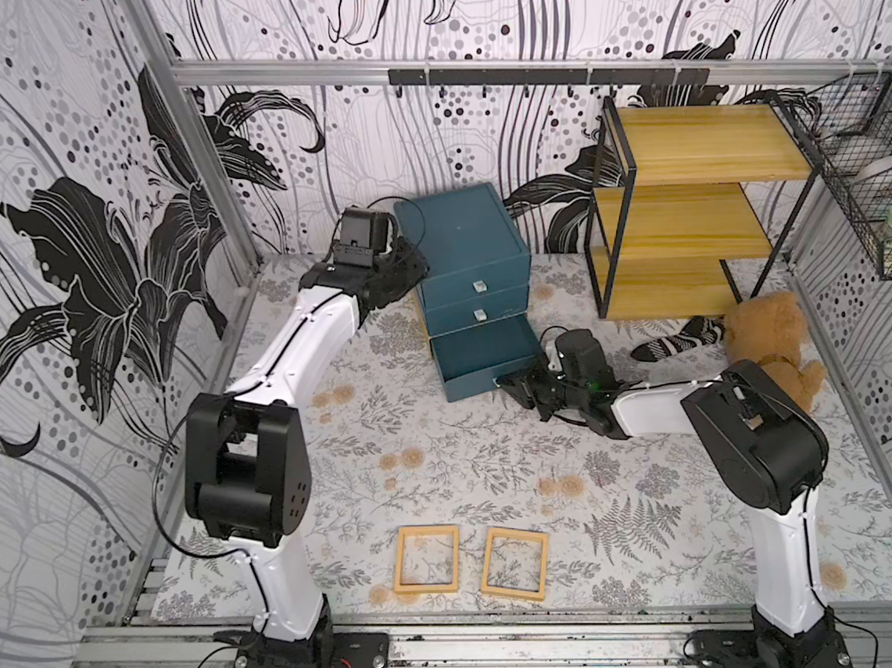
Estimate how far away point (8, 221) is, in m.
0.646
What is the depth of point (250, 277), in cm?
126.1
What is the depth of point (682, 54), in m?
0.943
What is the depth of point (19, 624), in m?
0.680
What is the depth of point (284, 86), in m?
0.972
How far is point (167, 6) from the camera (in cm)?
86.8
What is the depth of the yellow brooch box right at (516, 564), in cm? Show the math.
Actual span ~ 9.3 cm
Opposite edges: (484, 564), (548, 564)
Span in the image = 548 - 484 = 64 px
Focal length ~ 570 px
Depth = focal length * actual span / span in the image = 570 * 9.3 / 64 = 82.8 cm
